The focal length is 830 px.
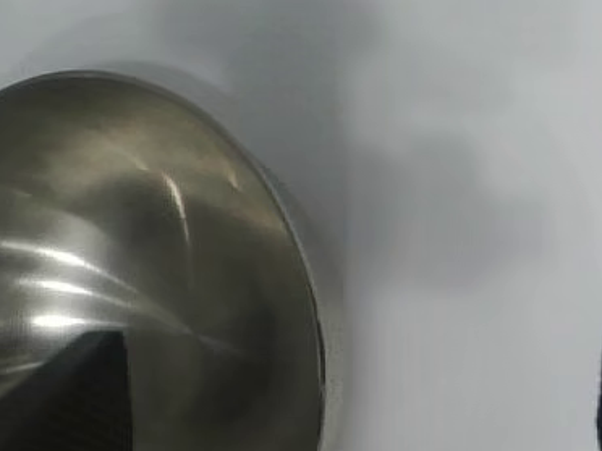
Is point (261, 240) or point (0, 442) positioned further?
point (261, 240)

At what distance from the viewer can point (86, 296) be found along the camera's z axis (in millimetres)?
368

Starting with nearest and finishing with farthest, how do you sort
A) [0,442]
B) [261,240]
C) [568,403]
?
[0,442], [568,403], [261,240]

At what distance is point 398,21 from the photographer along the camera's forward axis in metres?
0.34

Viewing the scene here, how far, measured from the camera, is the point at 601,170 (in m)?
0.30

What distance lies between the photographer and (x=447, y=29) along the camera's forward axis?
1.094 feet

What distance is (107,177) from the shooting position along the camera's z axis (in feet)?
1.16

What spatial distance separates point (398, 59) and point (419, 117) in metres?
0.03

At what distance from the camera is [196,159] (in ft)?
1.12

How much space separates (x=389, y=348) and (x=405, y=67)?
115 millimetres

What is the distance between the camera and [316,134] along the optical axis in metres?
0.35

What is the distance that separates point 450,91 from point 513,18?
3.8 centimetres

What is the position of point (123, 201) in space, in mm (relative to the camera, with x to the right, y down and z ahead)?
(-76, -11, 364)

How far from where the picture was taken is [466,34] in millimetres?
330

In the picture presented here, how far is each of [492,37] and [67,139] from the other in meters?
0.17

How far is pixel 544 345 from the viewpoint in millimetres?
308

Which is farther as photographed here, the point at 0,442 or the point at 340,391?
the point at 340,391

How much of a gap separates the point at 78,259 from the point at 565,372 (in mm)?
206

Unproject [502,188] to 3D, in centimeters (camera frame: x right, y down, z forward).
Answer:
(7.8, -1.4, 31.9)

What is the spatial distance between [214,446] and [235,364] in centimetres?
3.4

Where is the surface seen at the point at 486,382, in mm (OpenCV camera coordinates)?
(70, 59, 315)

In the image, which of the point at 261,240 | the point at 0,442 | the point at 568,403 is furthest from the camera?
the point at 261,240
